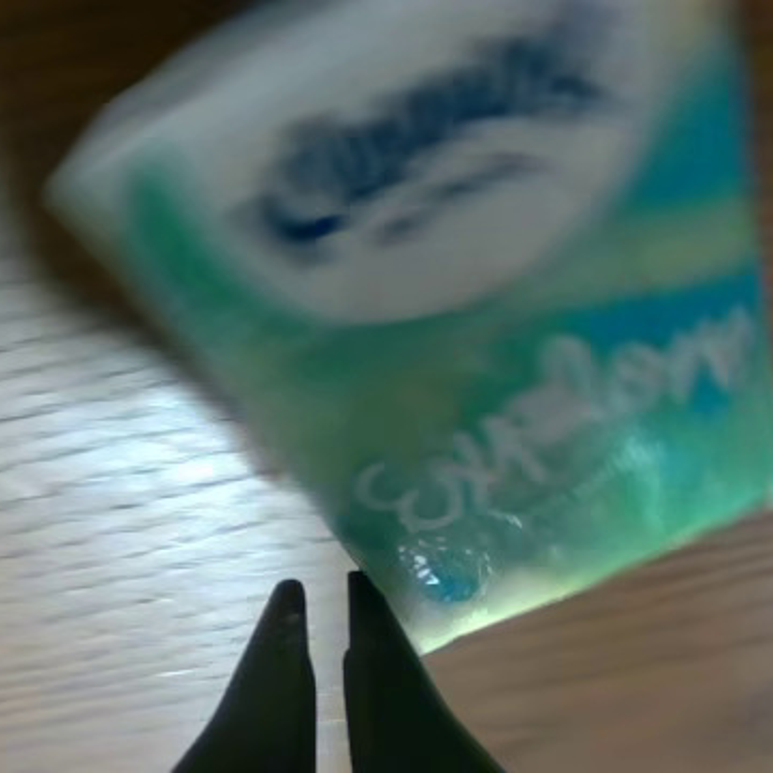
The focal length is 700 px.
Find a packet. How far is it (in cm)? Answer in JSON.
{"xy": [409, 194], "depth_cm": 7.1}
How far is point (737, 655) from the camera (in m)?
0.153
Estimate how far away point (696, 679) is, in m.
0.155
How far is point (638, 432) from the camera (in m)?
0.084
